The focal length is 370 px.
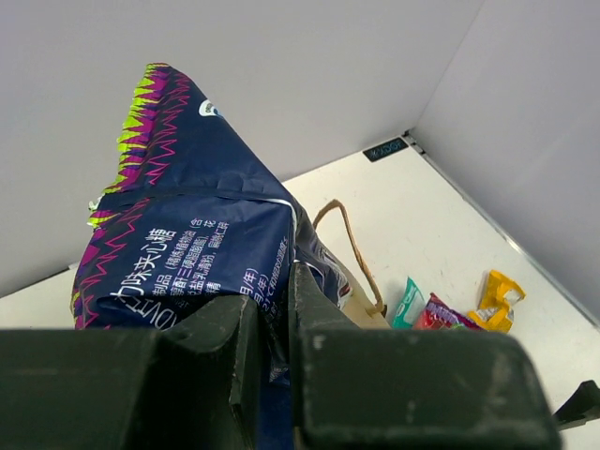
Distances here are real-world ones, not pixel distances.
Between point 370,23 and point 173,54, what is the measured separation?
28.0 cm

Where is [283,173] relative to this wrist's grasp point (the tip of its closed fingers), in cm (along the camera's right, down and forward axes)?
(-1.2, -11.7, 52.6)

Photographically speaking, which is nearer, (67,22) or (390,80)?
(67,22)

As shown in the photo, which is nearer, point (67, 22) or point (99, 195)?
point (67, 22)

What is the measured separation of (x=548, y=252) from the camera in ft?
2.229

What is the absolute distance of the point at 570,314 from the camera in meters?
0.615

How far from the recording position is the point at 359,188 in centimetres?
70.5

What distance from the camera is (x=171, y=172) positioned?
0.433 feet

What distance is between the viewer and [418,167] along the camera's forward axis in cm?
76.0

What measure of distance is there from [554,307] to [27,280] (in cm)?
83.2

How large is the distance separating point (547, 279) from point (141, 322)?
0.743m

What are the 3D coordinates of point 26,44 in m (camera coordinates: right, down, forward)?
(-0.225, -0.155, 0.308)

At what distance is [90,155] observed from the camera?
0.424 m

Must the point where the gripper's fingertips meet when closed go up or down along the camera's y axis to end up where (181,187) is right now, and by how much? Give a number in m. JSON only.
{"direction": "up", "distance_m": 0.031}

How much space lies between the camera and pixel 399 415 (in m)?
0.029

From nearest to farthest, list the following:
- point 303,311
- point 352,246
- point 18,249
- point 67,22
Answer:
point 303,311 → point 67,22 → point 18,249 → point 352,246

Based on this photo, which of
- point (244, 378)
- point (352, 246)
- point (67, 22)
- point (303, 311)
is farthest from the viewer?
point (352, 246)

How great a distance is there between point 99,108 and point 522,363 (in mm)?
442

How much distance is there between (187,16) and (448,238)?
0.544 metres

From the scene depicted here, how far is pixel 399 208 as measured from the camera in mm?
693

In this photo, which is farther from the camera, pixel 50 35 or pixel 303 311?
pixel 50 35

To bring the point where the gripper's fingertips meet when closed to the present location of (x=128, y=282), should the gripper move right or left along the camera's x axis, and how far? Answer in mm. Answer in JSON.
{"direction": "left", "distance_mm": 39}

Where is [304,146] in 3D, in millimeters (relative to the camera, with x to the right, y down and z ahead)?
(20, -144, 649)

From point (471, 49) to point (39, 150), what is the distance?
0.691 metres

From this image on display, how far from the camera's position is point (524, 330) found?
58.8 centimetres

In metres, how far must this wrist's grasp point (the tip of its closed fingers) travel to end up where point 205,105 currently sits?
0.077

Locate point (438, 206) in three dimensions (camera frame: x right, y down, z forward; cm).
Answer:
(28.0, -4.2, 70.7)
